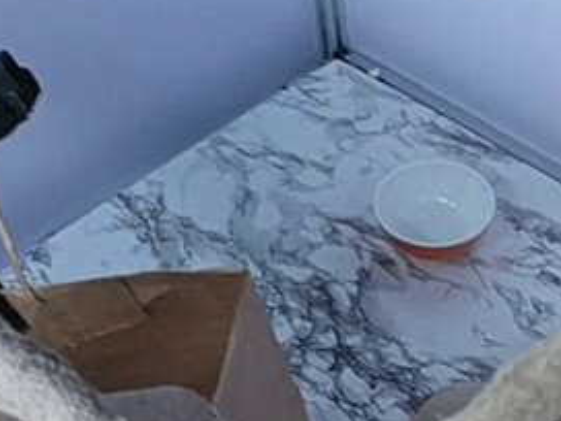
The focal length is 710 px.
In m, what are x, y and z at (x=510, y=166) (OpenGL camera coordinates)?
(0.258, 0.050, -0.771)

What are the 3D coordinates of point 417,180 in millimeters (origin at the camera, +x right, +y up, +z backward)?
(139, 30, -715)

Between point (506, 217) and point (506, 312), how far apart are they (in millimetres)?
122

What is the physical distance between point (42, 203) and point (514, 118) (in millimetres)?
571

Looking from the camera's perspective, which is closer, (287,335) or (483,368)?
(483,368)

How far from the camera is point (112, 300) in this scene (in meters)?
0.306

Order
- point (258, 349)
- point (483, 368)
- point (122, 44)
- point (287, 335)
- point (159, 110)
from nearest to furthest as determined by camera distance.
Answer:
point (258, 349)
point (483, 368)
point (287, 335)
point (122, 44)
point (159, 110)

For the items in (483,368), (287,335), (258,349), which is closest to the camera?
(258,349)

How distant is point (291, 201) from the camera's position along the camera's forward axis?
2.571 ft

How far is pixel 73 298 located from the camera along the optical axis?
12.03 inches

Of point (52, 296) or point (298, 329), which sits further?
point (298, 329)

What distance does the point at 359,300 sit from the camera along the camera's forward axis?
2.216 ft

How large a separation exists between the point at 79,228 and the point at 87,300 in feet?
1.715

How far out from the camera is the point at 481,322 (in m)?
0.635

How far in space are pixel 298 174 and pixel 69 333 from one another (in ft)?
1.708

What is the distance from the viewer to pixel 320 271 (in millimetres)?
709

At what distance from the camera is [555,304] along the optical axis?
0.633 metres

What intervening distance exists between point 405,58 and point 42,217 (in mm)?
503

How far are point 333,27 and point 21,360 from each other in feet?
3.135

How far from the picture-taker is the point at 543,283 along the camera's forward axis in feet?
2.144

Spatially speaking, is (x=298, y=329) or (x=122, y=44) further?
(x=122, y=44)

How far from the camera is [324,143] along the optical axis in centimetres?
84.3

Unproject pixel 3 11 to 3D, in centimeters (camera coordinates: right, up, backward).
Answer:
(-28.8, 20.5, -68.1)
